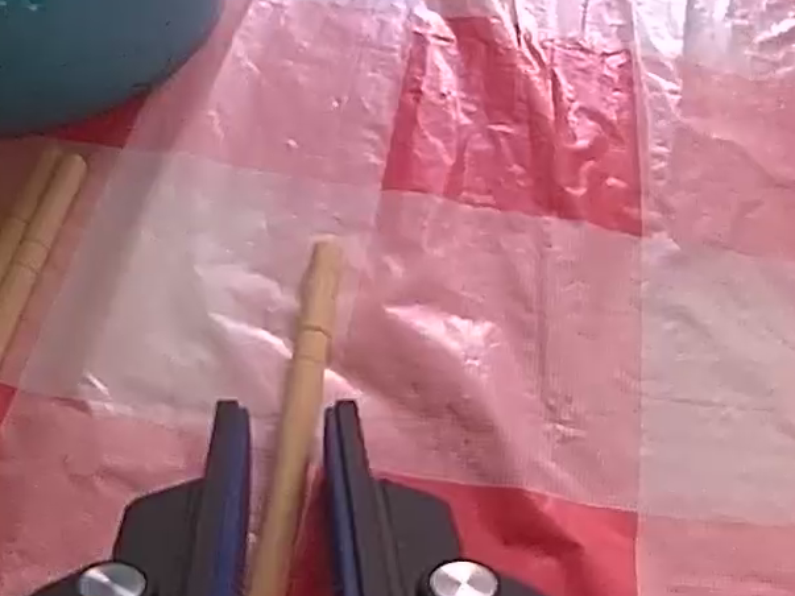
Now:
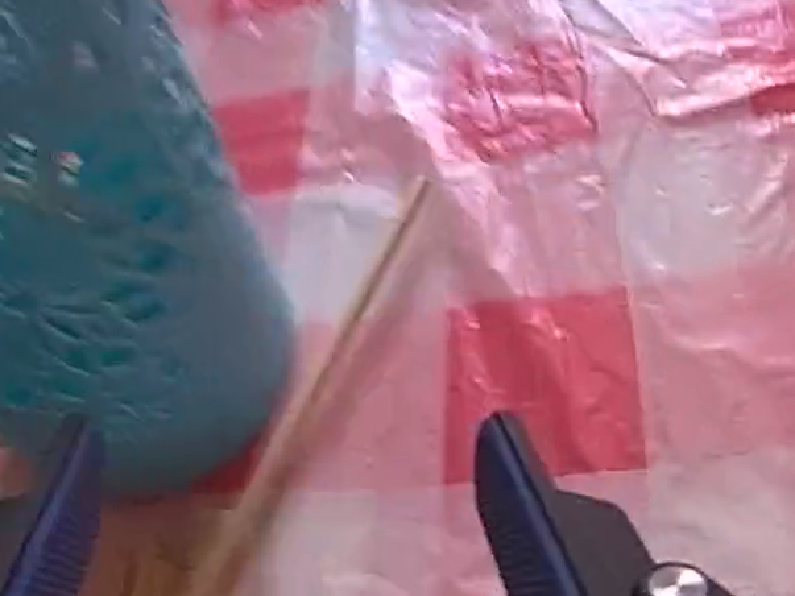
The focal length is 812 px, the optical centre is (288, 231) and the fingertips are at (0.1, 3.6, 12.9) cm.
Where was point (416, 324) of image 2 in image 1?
[378, 20]
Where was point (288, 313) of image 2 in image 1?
out of view
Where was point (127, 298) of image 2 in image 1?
out of view
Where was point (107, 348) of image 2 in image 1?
out of view
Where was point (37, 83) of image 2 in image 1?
out of view
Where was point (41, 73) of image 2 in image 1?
out of view
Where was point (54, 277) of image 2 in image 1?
out of view
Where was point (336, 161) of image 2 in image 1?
out of view
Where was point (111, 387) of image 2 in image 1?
out of view
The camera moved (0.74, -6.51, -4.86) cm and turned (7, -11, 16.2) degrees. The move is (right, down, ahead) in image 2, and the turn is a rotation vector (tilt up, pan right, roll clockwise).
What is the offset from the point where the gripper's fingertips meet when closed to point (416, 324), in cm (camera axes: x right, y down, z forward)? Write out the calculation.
In image 1: (378, 20)
Lens distortion: small
With the camera's turn undone = (378, 20) rotated by (-7, 11, -16.2) degrees = (485, 78)
Parallax in y = 78 − 324 = -246 px
Pixels from centre = 78 − 231 = -153 px
Depth = (focal length × move down − pixels from centre × move ahead) ÷ parallax = (812 × (-6.51) − (-153) × (-4.86)) ÷ (-246) = (-5286.12 − 743.58) ÷ (-246) = -6029.7 ÷ (-246) = 24.5 cm
Right of the camera = (x − centre x) × depth ÷ focal length = (416 − 288) × 24.5 ÷ 812 = 3.9 cm
Down from the camera = (y − centre y) × depth ÷ focal length = (324 − 231) × 24.5 ÷ 812 = 2.8 cm
From the fingertips = (right, down, depth) − fingertips = (3.9, 2.8, 24.5) − (0.1, 3.6, 12.9) = (3.8, -0.8, 11.6) cm
Would the fingertips close on that exact spot? no
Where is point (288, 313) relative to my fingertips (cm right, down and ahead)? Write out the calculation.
In image 1: out of view, so can't triangulate
Estimated depth ≈ 24.5 cm
Right of the camera = (x − centre x) × depth ÷ focal length = (288 − 288) × 24.5 ÷ 812 = 0.0 cm
Down from the camera = (y − centre y) × depth ÷ focal length = (313 − 231) × 24.5 ÷ 812 = 2.5 cm
From the fingertips = (right, down, depth) − fingertips = (0.0, 2.5, 24.5) − (0.1, 3.6, 12.9) = (-0.1, -1.1, 11.6) cm
Would the fingertips close on that exact spot? no
